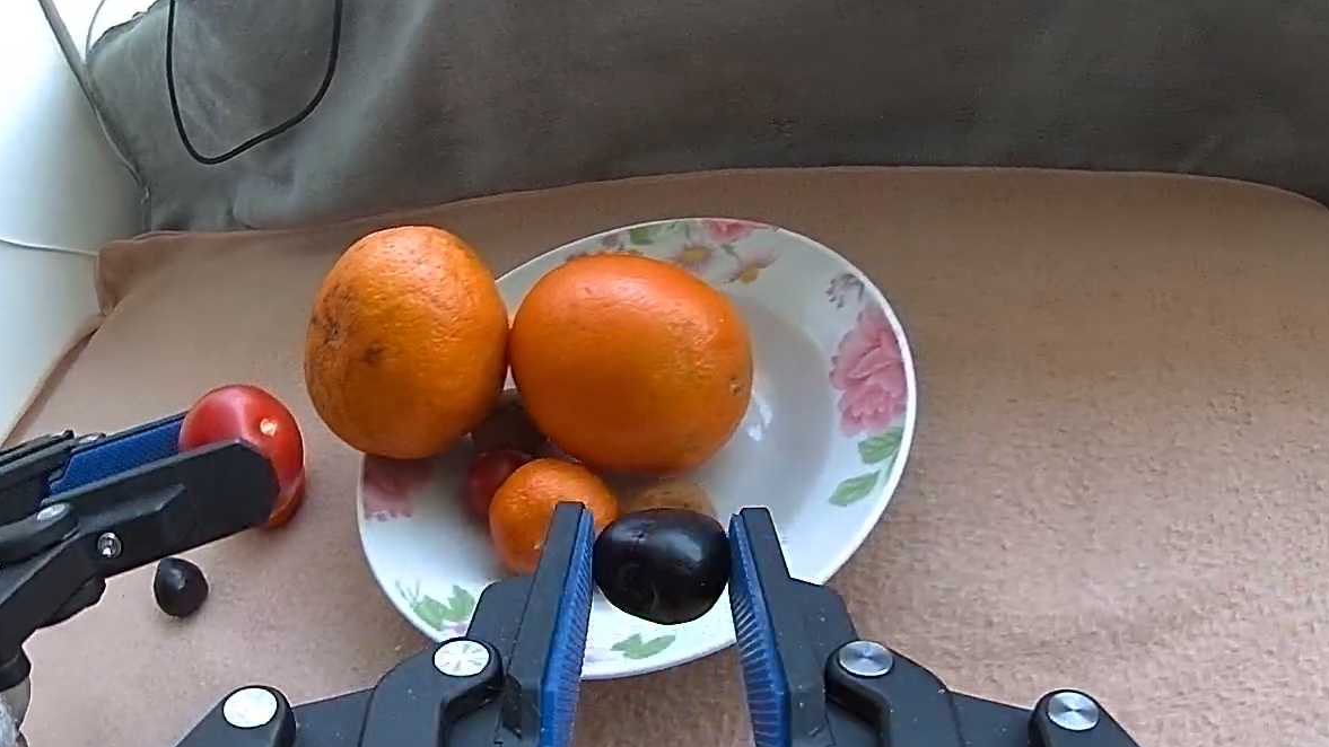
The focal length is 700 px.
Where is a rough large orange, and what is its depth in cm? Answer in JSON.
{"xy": [407, 323], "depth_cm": 18.1}
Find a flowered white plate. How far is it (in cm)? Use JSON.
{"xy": [820, 445], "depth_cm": 19.4}
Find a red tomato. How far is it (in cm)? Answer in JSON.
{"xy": [481, 465], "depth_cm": 21.4}
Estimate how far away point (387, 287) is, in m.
0.183
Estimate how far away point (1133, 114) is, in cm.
22.6
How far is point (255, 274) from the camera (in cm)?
40.7
